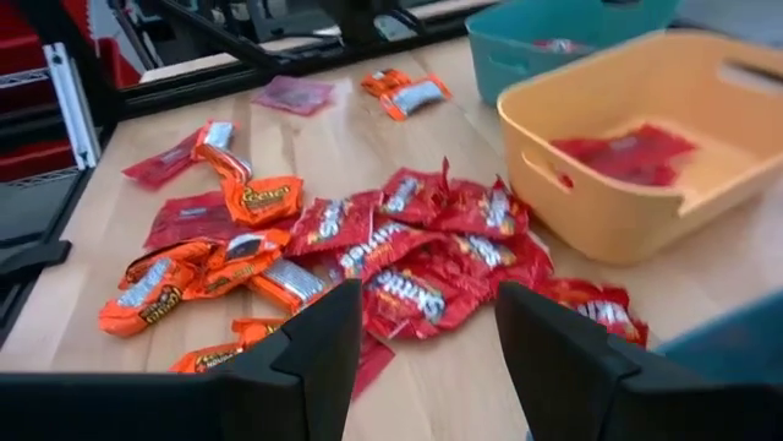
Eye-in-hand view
tool tip to the candy near (414, 189), distance please

~22.8 centimeters.

the orange bin near (689, 81) relative to the jaws, all three axes please

Right 24.2 centimeters / up 5.0 centimeters / forward 26.3 centimeters.

